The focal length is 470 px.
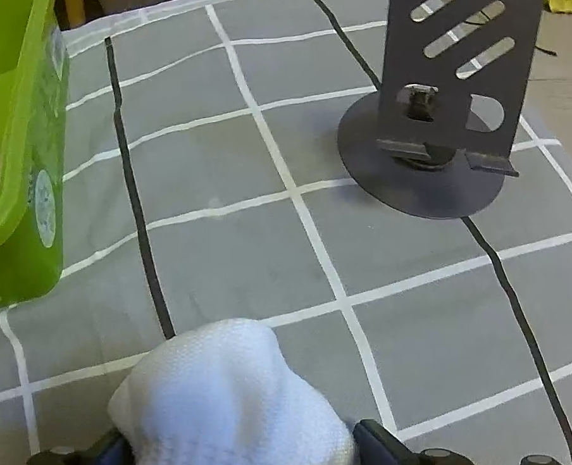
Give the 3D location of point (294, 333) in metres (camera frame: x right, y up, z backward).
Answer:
(0.004, -0.039, -0.182)

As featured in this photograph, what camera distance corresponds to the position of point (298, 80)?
25.6 centimetres

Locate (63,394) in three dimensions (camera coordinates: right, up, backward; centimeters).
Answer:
(-9.1, -6.4, -16.9)

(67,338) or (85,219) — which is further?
(85,219)

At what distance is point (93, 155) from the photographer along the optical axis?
232 millimetres

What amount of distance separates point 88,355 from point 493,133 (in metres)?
0.188

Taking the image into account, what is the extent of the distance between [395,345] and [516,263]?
2.81 inches

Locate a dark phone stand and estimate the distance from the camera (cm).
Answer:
(440, 131), 17.8 cm

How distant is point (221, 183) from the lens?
219 millimetres

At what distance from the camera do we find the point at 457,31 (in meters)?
0.156

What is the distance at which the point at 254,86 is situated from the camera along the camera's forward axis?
25.3cm

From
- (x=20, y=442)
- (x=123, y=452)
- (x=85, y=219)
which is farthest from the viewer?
(x=85, y=219)

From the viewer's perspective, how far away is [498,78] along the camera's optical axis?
0.163 m

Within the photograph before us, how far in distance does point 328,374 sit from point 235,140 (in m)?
0.123

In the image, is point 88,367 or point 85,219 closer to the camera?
point 88,367

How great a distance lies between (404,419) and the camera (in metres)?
0.164

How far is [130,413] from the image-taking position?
10.7 cm

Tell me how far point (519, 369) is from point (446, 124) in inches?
4.03
